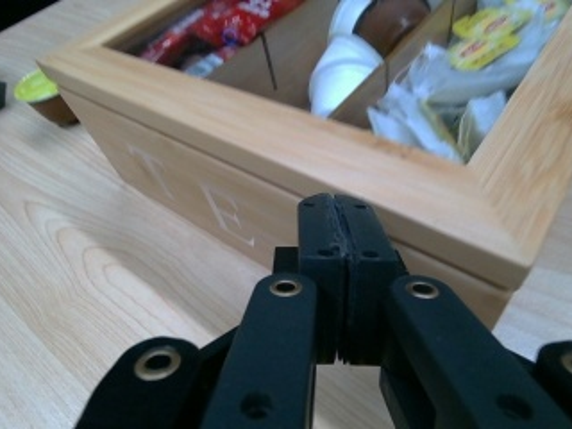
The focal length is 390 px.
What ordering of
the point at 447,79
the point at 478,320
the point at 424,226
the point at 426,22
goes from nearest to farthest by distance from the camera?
the point at 478,320
the point at 424,226
the point at 447,79
the point at 426,22

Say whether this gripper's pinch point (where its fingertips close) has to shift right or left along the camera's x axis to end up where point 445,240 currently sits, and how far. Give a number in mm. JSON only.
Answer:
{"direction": "right", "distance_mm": 26}

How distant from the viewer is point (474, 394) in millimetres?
48

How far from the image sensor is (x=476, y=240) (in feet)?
0.290

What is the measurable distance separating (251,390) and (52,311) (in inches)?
7.87

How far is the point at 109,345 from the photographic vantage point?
18.9 centimetres

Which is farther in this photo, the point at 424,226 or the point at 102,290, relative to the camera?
the point at 102,290

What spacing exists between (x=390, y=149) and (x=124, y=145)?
0.488 ft

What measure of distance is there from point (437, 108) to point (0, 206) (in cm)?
28.5

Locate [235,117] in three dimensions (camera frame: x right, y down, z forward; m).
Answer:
(-0.018, -0.034, 0.135)

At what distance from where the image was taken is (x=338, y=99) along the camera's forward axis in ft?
0.628

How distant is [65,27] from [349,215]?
20.07 inches

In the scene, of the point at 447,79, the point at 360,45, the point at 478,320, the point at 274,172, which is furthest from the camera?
the point at 360,45

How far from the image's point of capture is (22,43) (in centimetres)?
45.1

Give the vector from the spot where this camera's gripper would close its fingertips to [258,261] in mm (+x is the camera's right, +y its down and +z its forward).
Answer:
(-27, 18, 87)

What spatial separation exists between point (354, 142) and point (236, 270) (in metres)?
0.110

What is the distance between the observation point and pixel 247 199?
15.2cm

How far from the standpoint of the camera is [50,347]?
19.5 centimetres

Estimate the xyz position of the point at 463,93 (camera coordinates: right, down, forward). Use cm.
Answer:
(6.8, -4.6, 14.5)

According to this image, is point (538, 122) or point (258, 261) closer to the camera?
point (538, 122)

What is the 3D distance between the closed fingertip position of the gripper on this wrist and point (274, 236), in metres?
0.053

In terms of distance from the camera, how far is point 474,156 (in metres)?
0.104

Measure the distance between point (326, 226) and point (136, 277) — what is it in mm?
158

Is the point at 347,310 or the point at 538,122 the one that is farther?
the point at 538,122

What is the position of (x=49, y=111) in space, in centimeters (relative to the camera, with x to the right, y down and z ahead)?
(-17.8, -7.8, 29.7)

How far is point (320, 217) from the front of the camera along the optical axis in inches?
3.45

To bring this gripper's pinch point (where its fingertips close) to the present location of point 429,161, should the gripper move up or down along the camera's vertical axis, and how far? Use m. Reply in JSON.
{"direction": "up", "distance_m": 0.021}
